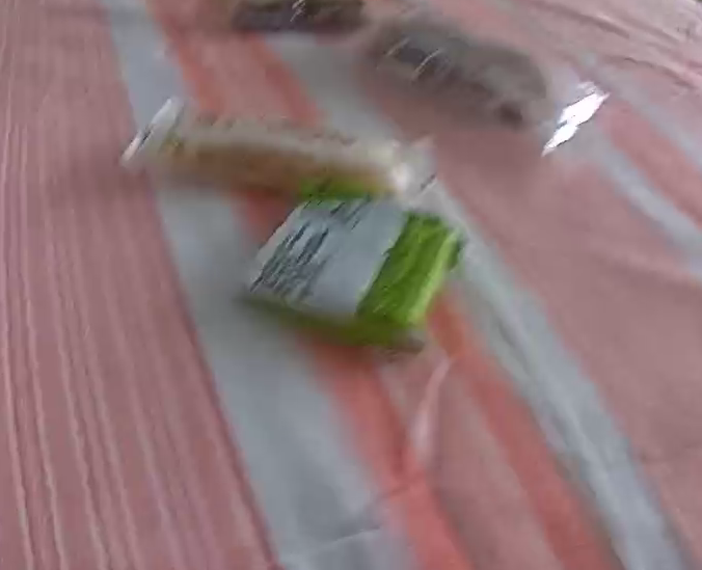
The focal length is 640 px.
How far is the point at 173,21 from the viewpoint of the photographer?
1.161 feet

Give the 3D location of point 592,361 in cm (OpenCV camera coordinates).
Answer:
(7.6, 2.1, 19.1)

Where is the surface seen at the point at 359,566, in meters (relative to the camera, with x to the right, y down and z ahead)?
(0.003, 0.063, 0.134)

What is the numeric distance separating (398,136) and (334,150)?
0.168ft

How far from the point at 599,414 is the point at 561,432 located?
0.053 ft

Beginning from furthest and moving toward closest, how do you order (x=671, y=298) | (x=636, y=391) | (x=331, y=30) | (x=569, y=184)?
1. (x=331, y=30)
2. (x=569, y=184)
3. (x=671, y=298)
4. (x=636, y=391)

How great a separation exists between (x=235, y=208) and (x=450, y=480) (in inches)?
4.78

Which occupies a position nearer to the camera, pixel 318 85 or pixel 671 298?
pixel 671 298

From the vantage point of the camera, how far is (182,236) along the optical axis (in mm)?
209

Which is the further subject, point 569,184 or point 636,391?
point 569,184

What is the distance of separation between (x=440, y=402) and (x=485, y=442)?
0.66 inches

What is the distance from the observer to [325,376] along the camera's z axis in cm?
17.3

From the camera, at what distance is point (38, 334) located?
172 millimetres

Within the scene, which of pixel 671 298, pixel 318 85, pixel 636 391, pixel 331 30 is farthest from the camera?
pixel 331 30

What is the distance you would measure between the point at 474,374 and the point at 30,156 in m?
0.194

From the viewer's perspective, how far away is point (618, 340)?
201 millimetres

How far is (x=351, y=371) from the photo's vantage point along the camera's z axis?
0.575ft

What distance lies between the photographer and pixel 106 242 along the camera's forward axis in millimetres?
204

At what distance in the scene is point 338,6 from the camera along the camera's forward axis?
13.62 inches

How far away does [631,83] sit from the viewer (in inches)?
14.92

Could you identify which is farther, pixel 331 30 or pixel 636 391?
pixel 331 30

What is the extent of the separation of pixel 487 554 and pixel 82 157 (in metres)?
0.209

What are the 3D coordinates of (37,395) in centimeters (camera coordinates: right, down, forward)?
(-8.5, 2.7, 15.7)
